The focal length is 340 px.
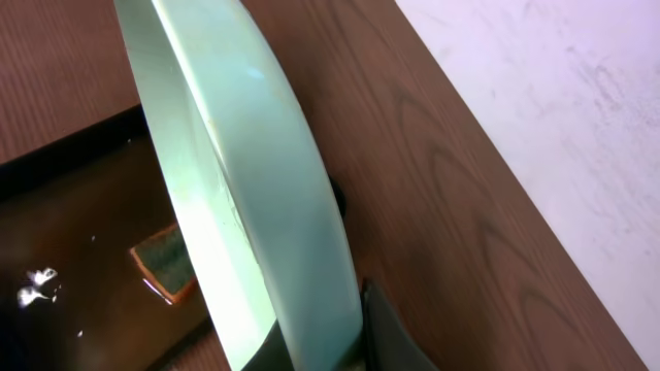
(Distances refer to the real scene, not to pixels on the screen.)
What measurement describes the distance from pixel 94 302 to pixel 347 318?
0.274 m

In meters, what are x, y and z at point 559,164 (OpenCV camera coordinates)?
(0.285, -0.024, 0.406)

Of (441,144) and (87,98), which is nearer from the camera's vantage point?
(87,98)

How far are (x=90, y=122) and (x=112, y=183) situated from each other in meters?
0.067

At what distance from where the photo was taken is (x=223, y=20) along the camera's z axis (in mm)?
63

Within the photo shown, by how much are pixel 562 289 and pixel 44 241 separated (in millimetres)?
548

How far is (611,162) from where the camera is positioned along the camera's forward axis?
362 millimetres

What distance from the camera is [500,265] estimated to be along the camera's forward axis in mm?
399

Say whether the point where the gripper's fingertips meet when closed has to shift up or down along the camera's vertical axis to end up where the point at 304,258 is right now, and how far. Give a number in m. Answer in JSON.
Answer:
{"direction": "up", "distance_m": 0.022}

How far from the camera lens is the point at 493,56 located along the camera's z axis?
0.418 m

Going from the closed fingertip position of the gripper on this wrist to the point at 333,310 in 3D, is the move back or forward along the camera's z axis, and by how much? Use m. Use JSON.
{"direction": "back", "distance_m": 0.032}

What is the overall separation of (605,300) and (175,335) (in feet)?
1.658

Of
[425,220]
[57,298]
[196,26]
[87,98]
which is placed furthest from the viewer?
[425,220]

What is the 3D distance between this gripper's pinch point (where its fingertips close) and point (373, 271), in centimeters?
26.1

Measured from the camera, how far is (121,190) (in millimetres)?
290

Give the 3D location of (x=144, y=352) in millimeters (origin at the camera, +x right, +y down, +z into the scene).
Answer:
(-140, 130, 256)

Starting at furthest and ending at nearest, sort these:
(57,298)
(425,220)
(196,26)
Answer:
1. (425,220)
2. (57,298)
3. (196,26)

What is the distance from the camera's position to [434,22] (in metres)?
0.466

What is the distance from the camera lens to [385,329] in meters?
0.065

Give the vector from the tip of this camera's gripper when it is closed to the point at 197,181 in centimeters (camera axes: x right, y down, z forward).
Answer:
(-6.5, -3.6, 7.4)

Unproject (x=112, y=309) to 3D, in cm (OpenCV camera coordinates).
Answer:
(-16.7, 9.8, 25.9)

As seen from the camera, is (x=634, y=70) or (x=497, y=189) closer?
(x=634, y=70)

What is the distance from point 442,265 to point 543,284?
14.7 cm

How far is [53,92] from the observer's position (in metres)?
0.304

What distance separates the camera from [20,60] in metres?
0.305

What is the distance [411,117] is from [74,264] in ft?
1.266

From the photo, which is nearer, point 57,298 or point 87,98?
point 57,298
